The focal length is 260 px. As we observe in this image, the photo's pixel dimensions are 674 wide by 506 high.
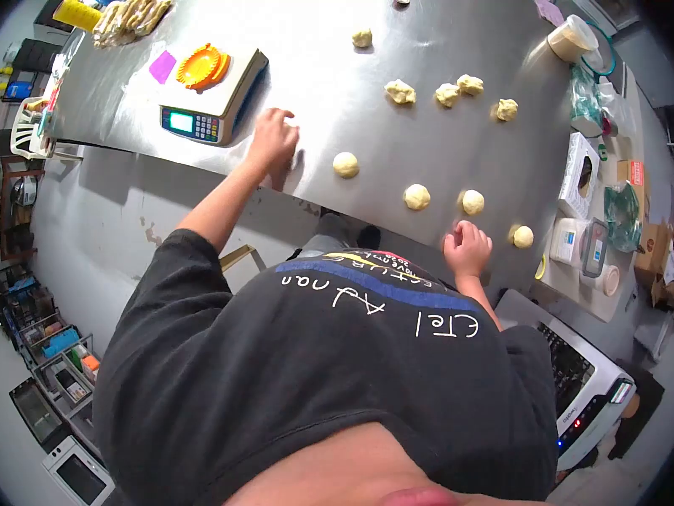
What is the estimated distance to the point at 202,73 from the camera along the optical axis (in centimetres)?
37.6

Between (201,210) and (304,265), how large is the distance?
0.780 feet

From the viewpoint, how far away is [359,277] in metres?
0.21

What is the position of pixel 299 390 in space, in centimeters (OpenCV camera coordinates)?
(-2.1, 8.2, 13.8)

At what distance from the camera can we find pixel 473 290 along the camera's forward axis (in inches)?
17.48

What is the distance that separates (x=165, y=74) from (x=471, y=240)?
2.727ft

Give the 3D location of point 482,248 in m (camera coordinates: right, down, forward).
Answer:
(0.274, -0.009, 0.434)

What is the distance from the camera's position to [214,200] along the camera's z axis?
0.36m

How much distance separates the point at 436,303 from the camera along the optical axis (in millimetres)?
209

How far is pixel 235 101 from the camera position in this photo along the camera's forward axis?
42.6cm

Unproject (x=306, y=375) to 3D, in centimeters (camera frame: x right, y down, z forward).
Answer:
(-1.8, 7.6, 14.6)

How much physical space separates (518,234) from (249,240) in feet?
4.10

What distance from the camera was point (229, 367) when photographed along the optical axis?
13.3 centimetres

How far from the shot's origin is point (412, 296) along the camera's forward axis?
0.21 m

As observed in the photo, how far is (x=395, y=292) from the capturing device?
0.21 m
